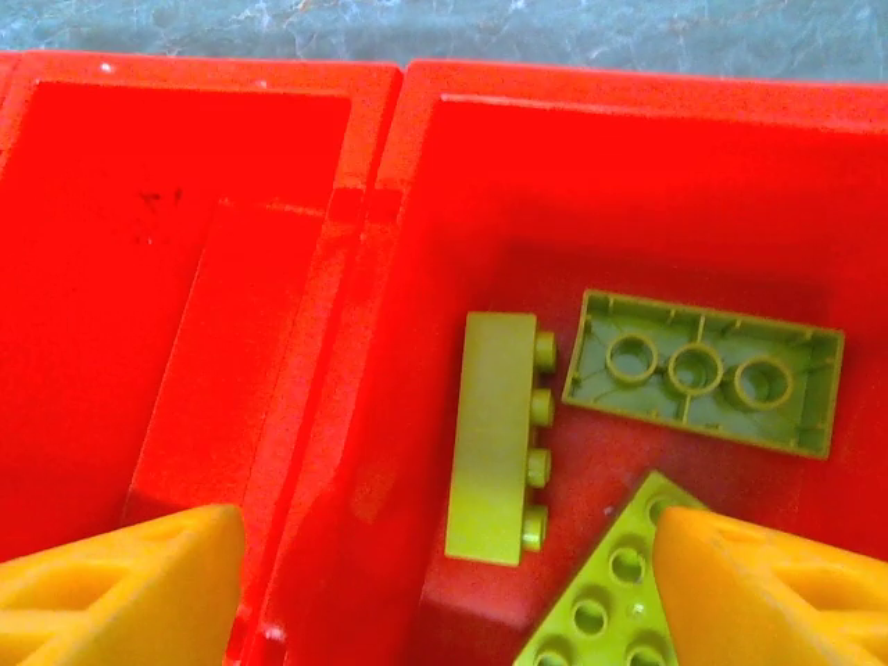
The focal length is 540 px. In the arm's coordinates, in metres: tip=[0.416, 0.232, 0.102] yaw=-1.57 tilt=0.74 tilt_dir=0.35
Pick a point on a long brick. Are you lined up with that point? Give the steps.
Long brick: at (496, 436)
Going straight down, the gripper lands at: (506, 509)
Gap right in the picture ~ -0.002 m
Gap up in the picture ~ 0.018 m
Picture right, in the arm's axes = (cos(yaw), sin(yaw)) = (cos(-1.57), sin(-1.57)) = (0.001, -1.000)
Picture up, in the arm's axes = (-sin(yaw), cos(yaw)) = (1.000, 0.001)
Move = gap right * picture right + gap up * picture up = -0.002 * (0.001, -1.000) + 0.018 * (1.000, 0.001) = (0.018, 0.002) m
Target = tip + move = (0.416, 0.232) + (0.018, 0.002) = (0.434, 0.234) m
Length of the move = sqrt(0.018**2 + 0.002**2) = 0.018 m
Lined up (within 0.02 m)? 0.018 < 0.02, so yes
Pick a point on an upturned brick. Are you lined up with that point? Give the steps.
Upturned brick: at (708, 372)
Going straight down, the gripper lands at: (506, 509)
Gap right in the picture ~ 0.051 m
Gap up in the picture ~ 0.033 m
Picture right, in the arm's axes = (cos(yaw), sin(yaw)) = (cos(-1.57), sin(-1.57)) = (0.001, -1.000)
Picture up, in the arm's axes = (-sin(yaw), cos(yaw)) = (1.000, 0.001)
Move = gap right * picture right + gap up * picture up = 0.051 * (0.001, -1.000) + 0.033 * (1.000, 0.001) = (0.033, -0.051) m
Target = tip + move = (0.416, 0.232) + (0.033, -0.051) = (0.449, 0.181) m
Length of the move = sqrt(0.033**2 + (-0.051)**2) = 0.061 m
Lined up (within 0.02 m)? 0.061 >= 0.02, so no
